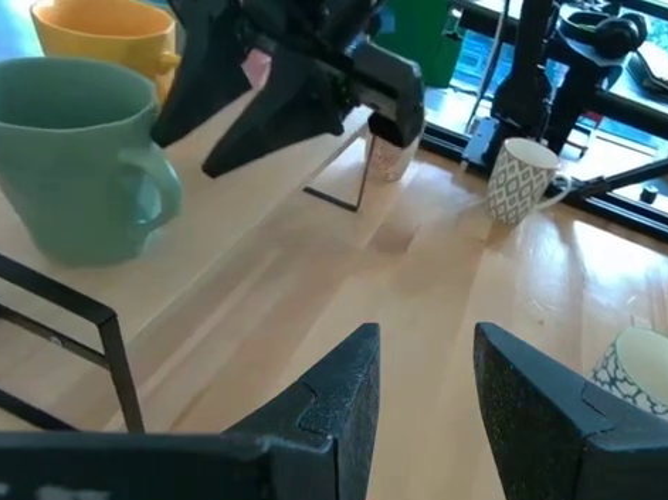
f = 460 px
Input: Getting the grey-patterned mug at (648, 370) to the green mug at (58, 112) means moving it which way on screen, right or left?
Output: left
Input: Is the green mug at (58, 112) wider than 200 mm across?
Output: no
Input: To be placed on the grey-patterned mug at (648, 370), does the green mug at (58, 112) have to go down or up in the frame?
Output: down
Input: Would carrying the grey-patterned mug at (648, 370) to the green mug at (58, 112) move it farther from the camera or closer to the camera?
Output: closer
